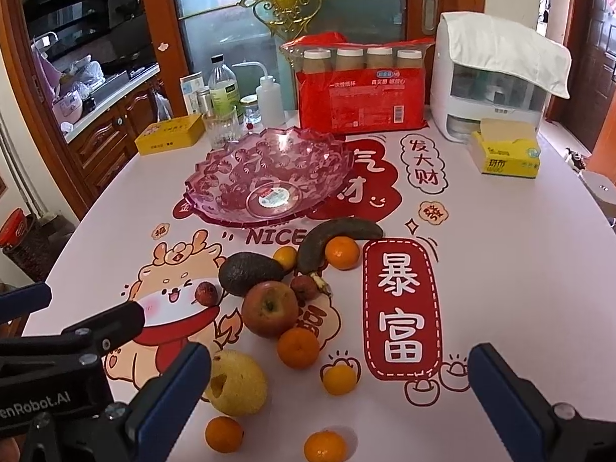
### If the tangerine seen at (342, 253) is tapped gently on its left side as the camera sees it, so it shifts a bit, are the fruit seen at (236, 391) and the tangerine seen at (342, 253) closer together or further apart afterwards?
Further apart

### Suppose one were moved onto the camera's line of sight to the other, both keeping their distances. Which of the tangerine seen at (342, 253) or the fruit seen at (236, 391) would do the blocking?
The fruit

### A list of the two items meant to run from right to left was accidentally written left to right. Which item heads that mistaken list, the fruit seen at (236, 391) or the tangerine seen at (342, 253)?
The fruit

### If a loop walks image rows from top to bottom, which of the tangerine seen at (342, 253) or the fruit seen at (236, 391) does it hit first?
The tangerine

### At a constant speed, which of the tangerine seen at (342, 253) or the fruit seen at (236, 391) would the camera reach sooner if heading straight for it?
The fruit

